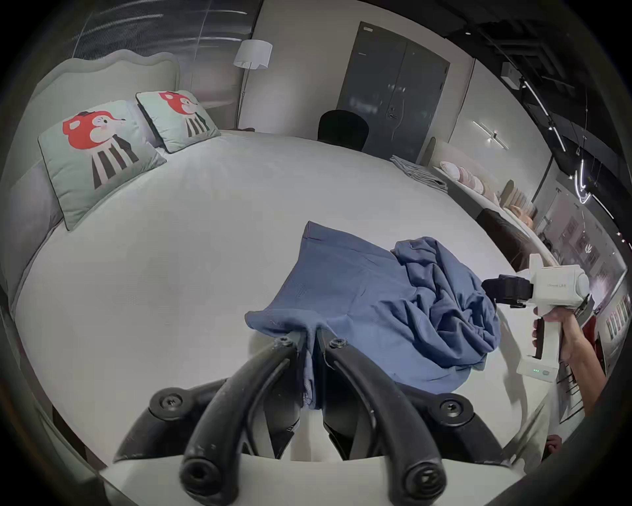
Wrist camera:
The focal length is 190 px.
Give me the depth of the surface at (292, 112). Close to 203.9 centimetres.
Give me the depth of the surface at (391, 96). Close to 187.6 centimetres.
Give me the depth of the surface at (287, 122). Close to 212.0 centimetres.
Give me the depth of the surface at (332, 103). Close to 199.9 centimetres.
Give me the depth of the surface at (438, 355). Close to 16.9 centimetres.
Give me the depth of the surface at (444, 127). Close to 205.3 centimetres.
